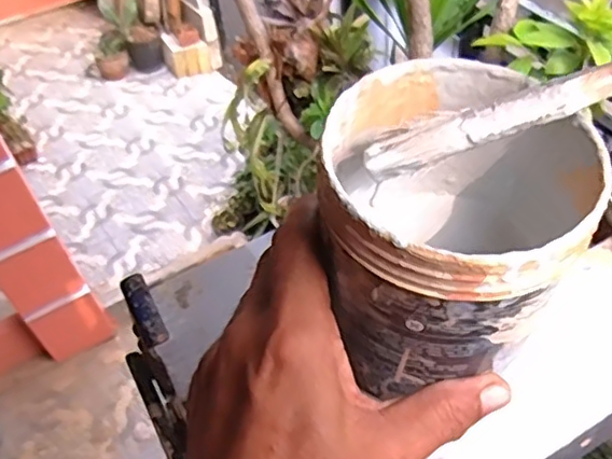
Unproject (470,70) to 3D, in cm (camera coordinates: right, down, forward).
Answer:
(6.9, -6.6, 27.1)

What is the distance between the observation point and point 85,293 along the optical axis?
248.6 centimetres

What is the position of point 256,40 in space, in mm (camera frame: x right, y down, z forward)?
(-152, -585, 2008)

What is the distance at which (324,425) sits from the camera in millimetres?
231

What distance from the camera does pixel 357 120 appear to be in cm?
27.3

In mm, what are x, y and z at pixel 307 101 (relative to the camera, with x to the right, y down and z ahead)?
(5, -406, 2061)

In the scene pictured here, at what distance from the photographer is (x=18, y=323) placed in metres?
2.588

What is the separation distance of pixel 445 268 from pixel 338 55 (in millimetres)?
1817

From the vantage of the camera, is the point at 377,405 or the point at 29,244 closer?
the point at 377,405

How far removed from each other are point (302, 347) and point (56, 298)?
237.7 centimetres

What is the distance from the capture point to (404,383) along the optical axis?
0.900 feet

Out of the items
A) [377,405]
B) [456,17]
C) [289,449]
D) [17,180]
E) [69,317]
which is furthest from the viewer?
[69,317]

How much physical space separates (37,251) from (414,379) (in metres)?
2.195

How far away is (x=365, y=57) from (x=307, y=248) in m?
1.817

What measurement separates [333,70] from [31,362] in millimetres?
1672

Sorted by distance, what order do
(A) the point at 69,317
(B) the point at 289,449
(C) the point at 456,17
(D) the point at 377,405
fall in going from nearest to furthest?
(B) the point at 289,449 → (D) the point at 377,405 → (C) the point at 456,17 → (A) the point at 69,317

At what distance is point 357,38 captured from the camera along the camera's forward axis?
1.945m

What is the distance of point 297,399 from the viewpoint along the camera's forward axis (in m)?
0.231

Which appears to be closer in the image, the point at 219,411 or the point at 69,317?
the point at 219,411

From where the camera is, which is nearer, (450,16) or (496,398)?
(496,398)

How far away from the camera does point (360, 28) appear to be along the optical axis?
194.2 centimetres

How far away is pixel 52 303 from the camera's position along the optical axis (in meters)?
2.416

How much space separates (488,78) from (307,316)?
126mm
